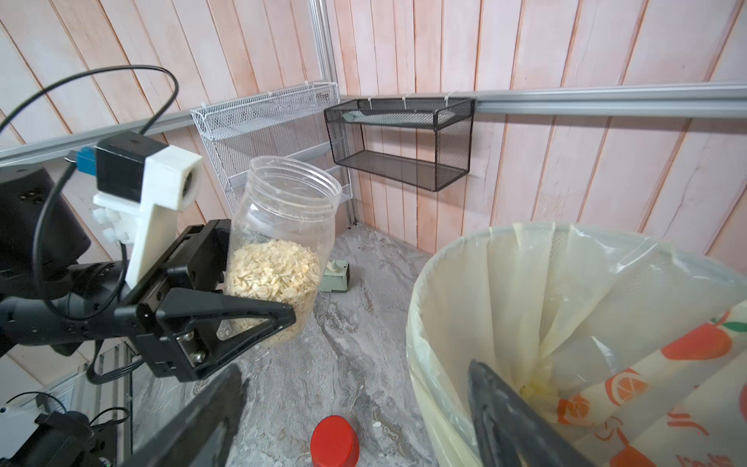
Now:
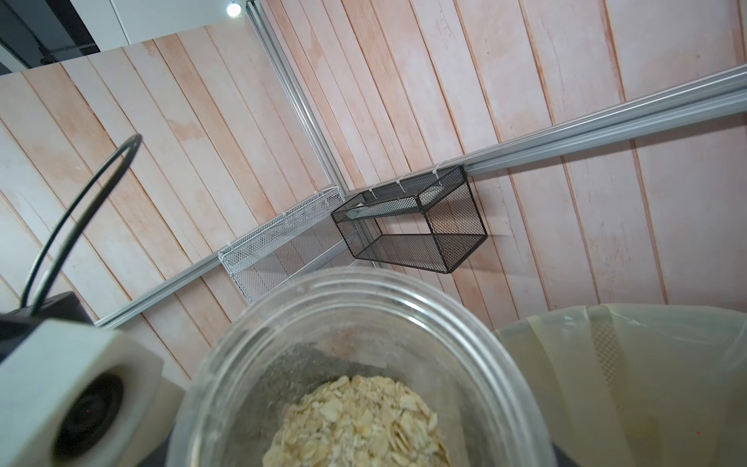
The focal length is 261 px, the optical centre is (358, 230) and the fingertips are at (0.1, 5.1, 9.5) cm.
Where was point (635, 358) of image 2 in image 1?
[571, 257]
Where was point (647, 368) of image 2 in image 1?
[576, 264]
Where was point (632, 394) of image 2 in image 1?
[558, 279]
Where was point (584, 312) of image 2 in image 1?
[553, 225]
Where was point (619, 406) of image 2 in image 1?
[547, 285]
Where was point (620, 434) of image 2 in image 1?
[540, 302]
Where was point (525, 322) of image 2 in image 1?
[511, 225]
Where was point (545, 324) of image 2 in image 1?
[524, 229]
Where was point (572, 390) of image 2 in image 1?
[524, 274]
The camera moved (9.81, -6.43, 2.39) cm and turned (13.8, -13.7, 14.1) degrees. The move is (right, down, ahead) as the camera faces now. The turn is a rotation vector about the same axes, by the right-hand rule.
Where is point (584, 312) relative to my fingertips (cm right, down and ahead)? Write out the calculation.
Match in image 1: (553, 225)
Lens distortion: small
Corrected for the turn = (553, 225) rotated by (-13.8, 13.7, -14.1) degrees = (673, 226)
Shift in x = 673 - 584 = 89 px
Pixels from centre = 673 - 358 = 315 px
Depth = (focal length * move right - pixels from centre * move ahead) / shift = (261 * 9.81 - 315 * 2.39) / 89 = (2560.41 - 752.85) / 89 = 1807.56 / 89 = 20.3 cm
Right of the camera ≈ 17.6 cm
Down from the camera ≈ 6.0 cm
From the fingertips = (right, down, depth) - fingertips = (17.6, 6.0, 20.3) - (0.1, 5.1, 9.5) = (17.5, 0.9, 10.8) cm
Is that point where the fingertips would close? no
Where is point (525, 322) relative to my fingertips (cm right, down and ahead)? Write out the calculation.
Match in image 1: (511, 225)
Lens distortion: small
Corrected for the turn = (511, 225) rotated by (-13.8, 13.7, -14.1) degrees = (613, 239)
Shift in x = 613 - 525 = 88 px
Pixels from centre = 613 - 358 = 255 px
Depth = (focal length * move right - pixels from centre * move ahead) / shift = (261 * 9.81 - 255 * 2.39) / 88 = (2560.41 - 609.45) / 88 = 1950.96 / 88 = 22.2 cm
Right of the camera ≈ 14.3 cm
Down from the camera ≈ 7.3 cm
From the fingertips = (right, down, depth) - fingertips = (14.3, 7.3, 22.2) - (0.1, 5.1, 9.5) = (14.2, 2.2, 12.7) cm
Is that point where the fingertips would close? no
